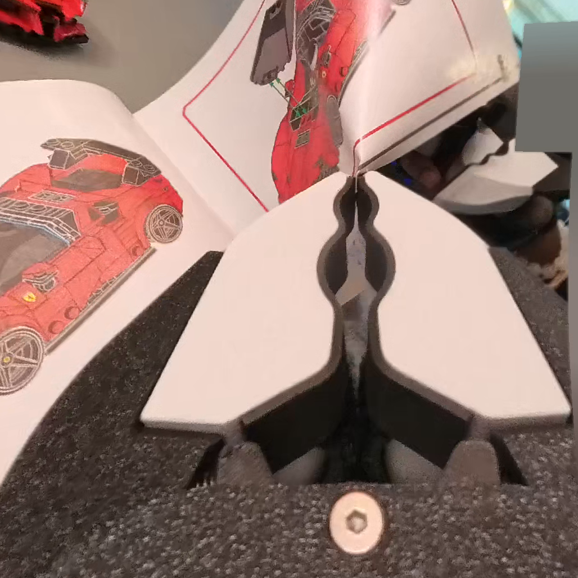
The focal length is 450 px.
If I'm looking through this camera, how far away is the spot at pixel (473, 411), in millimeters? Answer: Approximately 66 millimeters
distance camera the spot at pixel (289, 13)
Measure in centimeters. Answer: Approximately 15.1 centimeters
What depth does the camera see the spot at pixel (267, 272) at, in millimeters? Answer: Approximately 93 millimeters
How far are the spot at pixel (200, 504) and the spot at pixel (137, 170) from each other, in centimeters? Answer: Approximately 13.3 centimeters
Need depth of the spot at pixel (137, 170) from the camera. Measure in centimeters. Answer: Approximately 16.5 centimeters
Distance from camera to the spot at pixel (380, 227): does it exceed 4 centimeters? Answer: Yes
